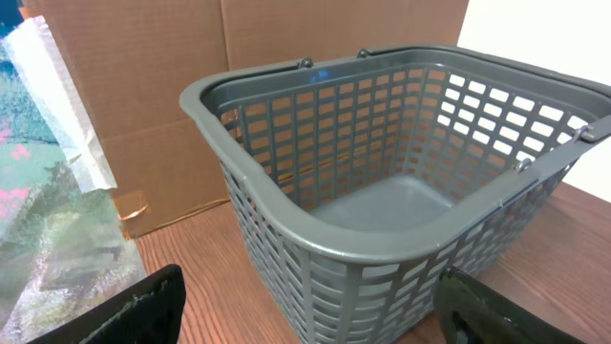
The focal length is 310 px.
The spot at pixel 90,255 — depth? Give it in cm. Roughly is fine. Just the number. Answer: 49
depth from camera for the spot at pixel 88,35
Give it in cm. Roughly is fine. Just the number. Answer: 35
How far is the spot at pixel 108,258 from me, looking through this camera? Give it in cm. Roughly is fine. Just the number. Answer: 51
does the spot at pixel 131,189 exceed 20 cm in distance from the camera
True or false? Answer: true
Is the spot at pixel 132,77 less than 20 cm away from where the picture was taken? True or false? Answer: false
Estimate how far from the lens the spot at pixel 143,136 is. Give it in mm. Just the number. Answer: 439
